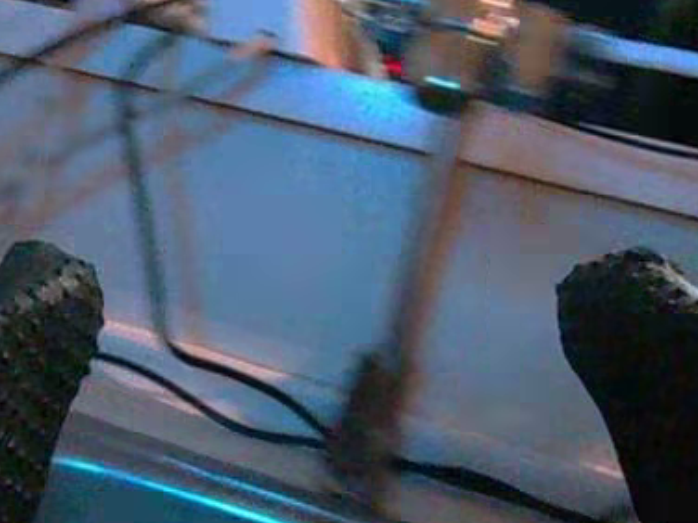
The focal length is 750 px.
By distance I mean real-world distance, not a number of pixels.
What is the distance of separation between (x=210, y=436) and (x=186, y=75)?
8.67 inches

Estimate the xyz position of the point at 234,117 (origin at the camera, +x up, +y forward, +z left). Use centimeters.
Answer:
(8.7, 44.3, 7.1)

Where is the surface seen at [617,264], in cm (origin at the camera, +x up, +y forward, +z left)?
(0.0, 10.0, -3.5)

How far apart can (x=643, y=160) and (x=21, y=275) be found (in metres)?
0.38

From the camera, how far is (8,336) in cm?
7.0

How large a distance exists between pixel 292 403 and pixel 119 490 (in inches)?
4.40

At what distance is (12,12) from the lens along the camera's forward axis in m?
0.44

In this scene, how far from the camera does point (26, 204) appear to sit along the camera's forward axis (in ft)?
1.54

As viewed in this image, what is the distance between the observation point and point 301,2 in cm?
40.1

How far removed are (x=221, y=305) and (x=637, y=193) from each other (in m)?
0.25

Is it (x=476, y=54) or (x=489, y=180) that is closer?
(x=476, y=54)

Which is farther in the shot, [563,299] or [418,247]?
[418,247]

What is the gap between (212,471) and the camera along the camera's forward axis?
16.48 inches

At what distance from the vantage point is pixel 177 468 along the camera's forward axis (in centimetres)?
41.4

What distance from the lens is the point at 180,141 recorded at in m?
0.45

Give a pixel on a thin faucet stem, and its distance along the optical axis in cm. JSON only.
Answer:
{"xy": [435, 214], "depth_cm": 41.3}

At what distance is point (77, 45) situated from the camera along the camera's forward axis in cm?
43.9

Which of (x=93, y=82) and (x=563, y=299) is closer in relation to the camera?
(x=563, y=299)
